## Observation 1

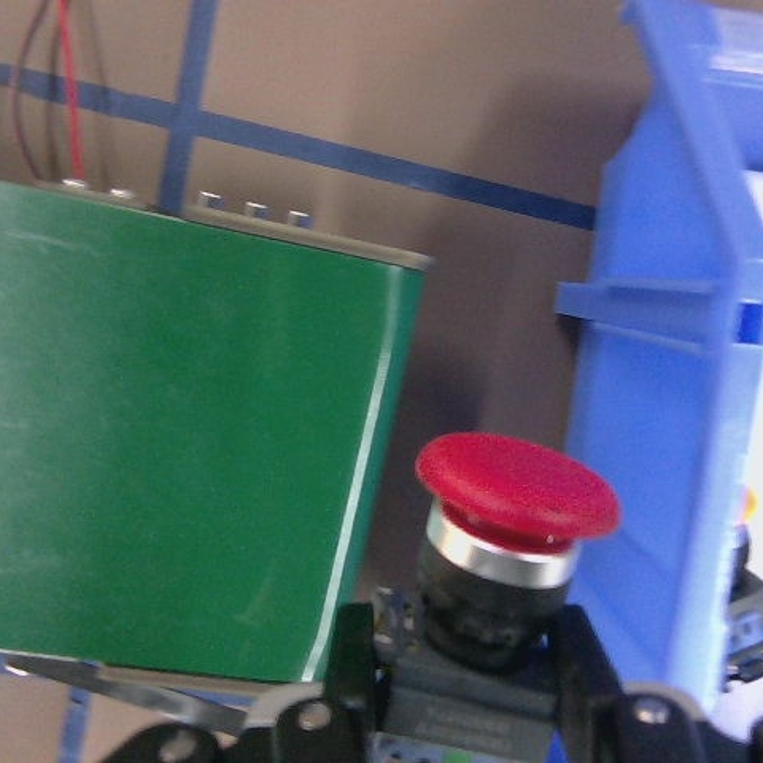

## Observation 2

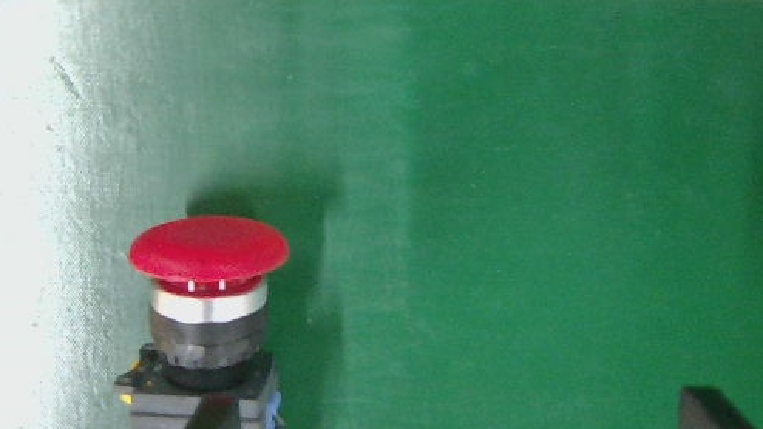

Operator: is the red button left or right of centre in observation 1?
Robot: right
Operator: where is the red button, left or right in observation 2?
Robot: left
